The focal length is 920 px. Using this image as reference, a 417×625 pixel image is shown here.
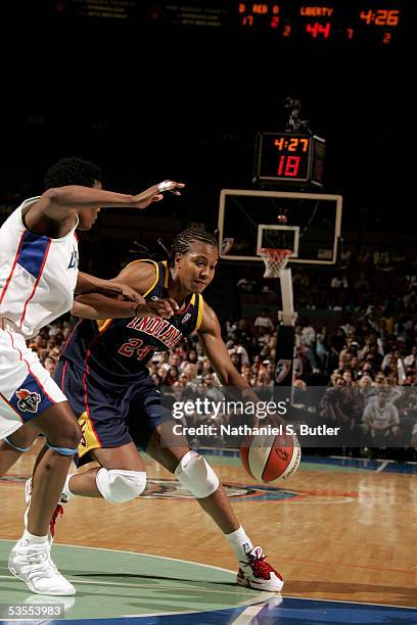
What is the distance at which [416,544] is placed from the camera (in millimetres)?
6844

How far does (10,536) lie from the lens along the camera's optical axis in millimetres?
6184

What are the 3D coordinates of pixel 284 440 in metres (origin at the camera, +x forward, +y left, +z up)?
(5.12, -0.42, -0.71)

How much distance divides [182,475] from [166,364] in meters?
11.3

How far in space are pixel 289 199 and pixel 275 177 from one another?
53cm

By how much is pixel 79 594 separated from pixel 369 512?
4.99 meters

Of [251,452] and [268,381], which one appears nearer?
[251,452]

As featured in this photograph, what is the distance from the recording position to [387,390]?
14445 millimetres

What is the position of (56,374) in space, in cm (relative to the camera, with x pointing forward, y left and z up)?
(525, 86, -35)

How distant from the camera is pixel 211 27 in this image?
1795 cm

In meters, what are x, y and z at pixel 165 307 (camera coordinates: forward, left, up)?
(4.52, 0.21, 0.02)

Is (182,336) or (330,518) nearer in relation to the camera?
(182,336)

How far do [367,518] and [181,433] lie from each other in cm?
378

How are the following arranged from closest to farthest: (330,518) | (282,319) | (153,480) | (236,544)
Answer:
(236,544) < (330,518) < (153,480) < (282,319)

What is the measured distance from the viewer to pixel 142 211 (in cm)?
2434

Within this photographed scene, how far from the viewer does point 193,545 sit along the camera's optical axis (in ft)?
20.4

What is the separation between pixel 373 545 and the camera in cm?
667

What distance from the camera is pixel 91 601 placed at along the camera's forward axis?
4.31m

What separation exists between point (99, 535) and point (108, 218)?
59.8 feet

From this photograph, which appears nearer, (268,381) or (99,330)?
(99,330)

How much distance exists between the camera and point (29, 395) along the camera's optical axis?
404cm

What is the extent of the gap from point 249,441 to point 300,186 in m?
9.26

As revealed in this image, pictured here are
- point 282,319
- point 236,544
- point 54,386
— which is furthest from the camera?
point 282,319
